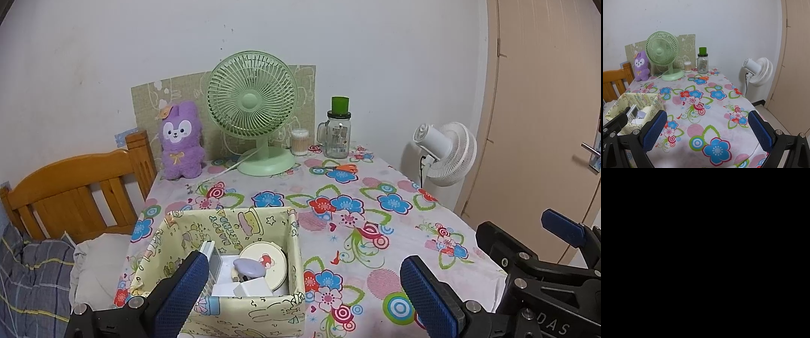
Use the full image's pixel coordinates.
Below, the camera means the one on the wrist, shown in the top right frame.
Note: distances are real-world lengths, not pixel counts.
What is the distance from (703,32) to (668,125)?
675mm

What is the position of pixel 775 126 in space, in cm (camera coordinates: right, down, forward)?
(95.1, 58.5, 101.6)

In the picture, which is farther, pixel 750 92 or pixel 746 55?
pixel 750 92

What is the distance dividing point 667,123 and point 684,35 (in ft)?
2.025

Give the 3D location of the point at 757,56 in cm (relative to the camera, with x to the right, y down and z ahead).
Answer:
(54.5, -29.1, 92.4)

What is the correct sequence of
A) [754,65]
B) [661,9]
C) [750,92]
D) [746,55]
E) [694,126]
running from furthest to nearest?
[750,92] → [746,55] → [754,65] → [661,9] → [694,126]

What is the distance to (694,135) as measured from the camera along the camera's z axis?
28.7 cm

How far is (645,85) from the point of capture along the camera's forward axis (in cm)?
56.9

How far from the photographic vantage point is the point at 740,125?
31.2cm

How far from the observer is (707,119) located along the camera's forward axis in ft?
1.132

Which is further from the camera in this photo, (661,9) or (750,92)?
(750,92)

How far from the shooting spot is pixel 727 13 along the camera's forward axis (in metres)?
0.642

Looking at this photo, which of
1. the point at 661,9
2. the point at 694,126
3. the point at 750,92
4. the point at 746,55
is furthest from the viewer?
the point at 750,92

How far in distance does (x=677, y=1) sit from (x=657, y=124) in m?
0.792

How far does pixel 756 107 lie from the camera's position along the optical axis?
1368 millimetres

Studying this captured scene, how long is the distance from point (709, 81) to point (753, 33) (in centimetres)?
67.9

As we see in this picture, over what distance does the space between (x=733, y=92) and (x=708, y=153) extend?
0.340 m

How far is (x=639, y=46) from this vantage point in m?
0.587

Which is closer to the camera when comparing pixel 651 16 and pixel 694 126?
pixel 694 126

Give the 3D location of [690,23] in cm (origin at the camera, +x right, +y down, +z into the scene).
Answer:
(-12.0, -45.3, 62.6)

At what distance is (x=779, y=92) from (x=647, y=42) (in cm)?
149.1

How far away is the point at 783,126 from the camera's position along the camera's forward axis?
0.959 metres

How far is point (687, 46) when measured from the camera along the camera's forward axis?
2.329 ft
